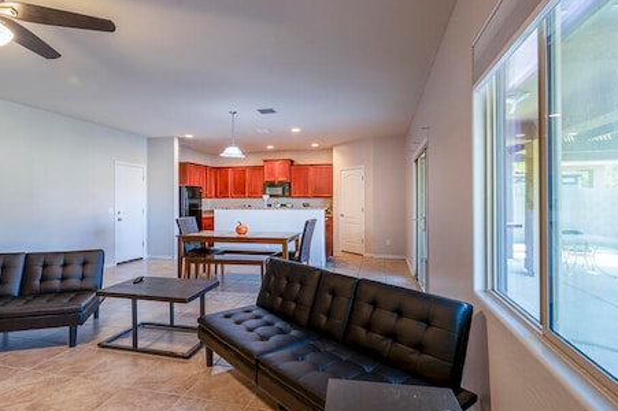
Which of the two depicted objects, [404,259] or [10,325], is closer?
[10,325]

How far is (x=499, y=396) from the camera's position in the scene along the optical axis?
1.70 m

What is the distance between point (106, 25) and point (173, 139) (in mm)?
5820

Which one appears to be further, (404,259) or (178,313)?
(404,259)

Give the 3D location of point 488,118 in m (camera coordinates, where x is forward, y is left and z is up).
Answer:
(2.10, -0.99, 0.49)

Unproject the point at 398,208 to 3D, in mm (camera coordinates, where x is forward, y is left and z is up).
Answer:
(7790, -1821, -53)

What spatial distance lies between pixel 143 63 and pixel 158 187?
4635mm

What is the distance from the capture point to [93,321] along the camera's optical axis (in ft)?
12.2

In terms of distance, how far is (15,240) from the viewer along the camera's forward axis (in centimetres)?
486

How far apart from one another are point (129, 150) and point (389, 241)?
18.6ft

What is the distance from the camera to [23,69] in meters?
3.56

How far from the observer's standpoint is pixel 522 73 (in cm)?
172

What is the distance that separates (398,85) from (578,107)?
3.31m

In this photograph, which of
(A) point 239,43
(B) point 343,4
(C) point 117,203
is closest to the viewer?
(B) point 343,4

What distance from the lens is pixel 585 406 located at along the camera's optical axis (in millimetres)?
1032

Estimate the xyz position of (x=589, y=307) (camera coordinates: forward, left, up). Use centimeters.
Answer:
(122, -87, -31)

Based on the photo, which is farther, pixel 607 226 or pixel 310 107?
pixel 310 107

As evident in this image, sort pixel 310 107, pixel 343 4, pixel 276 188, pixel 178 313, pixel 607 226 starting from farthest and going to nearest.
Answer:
pixel 276 188 → pixel 310 107 → pixel 178 313 → pixel 343 4 → pixel 607 226

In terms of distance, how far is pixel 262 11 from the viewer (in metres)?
2.55

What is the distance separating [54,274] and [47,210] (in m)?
2.43

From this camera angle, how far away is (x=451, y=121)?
279 cm

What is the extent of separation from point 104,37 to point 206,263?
3.52 meters

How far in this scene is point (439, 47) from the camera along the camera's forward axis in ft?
10.7
